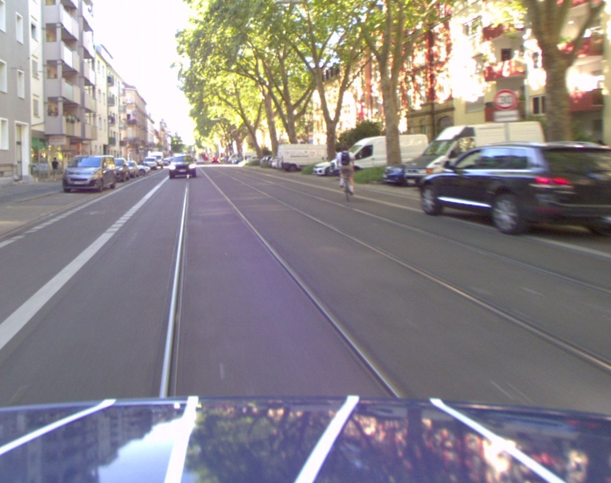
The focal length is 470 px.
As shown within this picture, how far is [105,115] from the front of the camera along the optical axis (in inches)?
2082

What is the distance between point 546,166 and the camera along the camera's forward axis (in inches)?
361

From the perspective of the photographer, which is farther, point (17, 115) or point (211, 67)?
point (211, 67)

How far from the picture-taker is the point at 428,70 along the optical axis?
43.3 metres

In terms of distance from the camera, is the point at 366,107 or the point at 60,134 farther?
the point at 366,107

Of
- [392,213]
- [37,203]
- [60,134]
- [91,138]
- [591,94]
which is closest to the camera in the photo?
[392,213]

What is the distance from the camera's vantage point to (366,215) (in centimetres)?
1358

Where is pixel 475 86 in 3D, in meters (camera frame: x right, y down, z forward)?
(12.06, -11.69, 37.65)

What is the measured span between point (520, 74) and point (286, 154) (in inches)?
696

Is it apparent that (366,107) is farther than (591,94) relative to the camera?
Yes

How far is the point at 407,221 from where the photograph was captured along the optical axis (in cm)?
1262

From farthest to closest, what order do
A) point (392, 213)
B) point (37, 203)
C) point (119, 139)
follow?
point (119, 139), point (37, 203), point (392, 213)

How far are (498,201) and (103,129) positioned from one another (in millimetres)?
51616

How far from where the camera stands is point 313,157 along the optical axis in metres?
41.9

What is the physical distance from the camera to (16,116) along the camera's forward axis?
971 inches

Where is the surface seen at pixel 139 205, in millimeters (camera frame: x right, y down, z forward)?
(-5879, -1192, 15849)

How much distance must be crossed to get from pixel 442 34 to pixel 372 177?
2247 centimetres

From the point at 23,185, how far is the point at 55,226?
51.5ft

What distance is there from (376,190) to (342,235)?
1355 cm

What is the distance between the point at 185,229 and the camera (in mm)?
10868

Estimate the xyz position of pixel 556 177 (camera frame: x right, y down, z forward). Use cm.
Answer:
(402, -118, 909)

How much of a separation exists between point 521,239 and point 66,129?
31.4 metres

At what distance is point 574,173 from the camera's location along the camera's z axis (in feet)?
29.9
